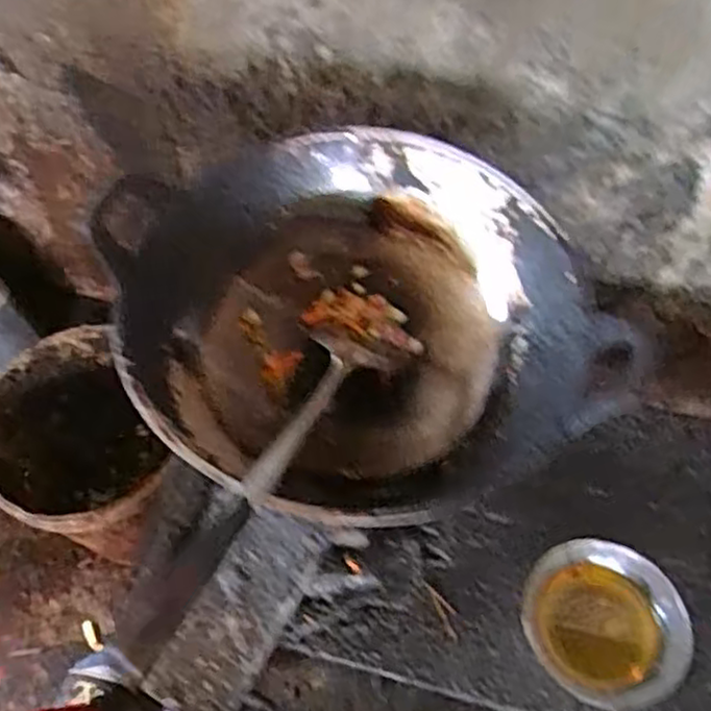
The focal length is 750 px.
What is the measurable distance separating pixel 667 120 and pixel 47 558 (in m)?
1.28

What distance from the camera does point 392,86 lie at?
3.283ft

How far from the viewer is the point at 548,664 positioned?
814mm

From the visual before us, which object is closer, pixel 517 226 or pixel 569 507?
pixel 517 226

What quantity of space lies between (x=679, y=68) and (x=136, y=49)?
0.71 meters

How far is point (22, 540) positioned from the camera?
1.44 metres

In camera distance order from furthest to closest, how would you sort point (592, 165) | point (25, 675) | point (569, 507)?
1. point (25, 675)
2. point (592, 165)
3. point (569, 507)

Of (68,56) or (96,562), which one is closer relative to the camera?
(68,56)

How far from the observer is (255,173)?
85.0 centimetres

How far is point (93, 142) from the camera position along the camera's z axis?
1238mm

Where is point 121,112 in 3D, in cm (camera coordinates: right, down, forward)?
(-36.4, -37.9, 115.8)

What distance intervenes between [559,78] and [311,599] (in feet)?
2.27

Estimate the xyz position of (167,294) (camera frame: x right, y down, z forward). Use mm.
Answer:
(-224, -73, 890)

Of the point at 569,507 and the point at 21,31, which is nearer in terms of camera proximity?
the point at 569,507

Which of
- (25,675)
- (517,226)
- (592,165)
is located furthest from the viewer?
(25,675)

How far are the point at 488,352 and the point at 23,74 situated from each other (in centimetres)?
85.4

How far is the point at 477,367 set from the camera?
0.79m

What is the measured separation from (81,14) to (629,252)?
34.73 inches

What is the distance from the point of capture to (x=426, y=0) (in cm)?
87.5

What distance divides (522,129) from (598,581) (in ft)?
1.92

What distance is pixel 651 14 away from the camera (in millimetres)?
836

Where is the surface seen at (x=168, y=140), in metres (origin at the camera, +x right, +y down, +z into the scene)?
(-0.297, -0.342, 1.183)

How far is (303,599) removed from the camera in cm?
78.3
